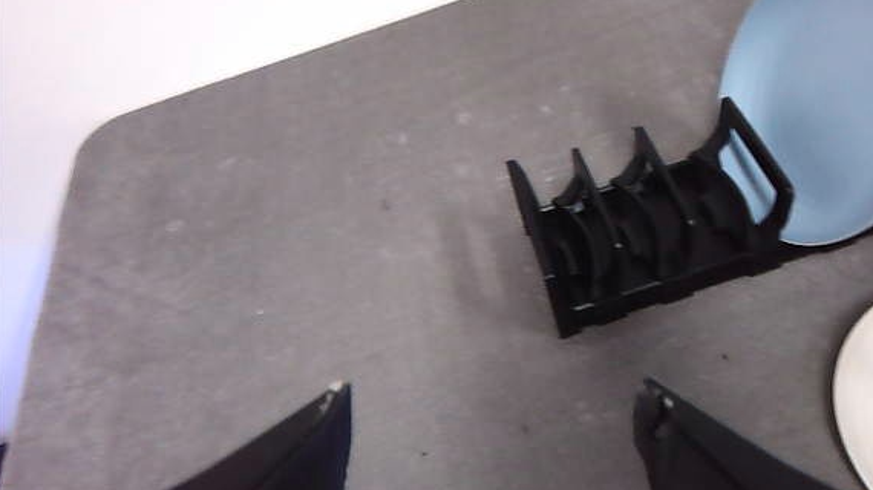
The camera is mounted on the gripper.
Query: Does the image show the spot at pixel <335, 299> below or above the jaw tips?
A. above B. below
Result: A.
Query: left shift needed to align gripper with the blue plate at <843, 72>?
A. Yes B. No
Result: B.
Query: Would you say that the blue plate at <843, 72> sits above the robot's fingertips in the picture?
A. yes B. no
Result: A.
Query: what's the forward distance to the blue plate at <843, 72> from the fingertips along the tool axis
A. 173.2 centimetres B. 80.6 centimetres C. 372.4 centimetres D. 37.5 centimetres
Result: D.
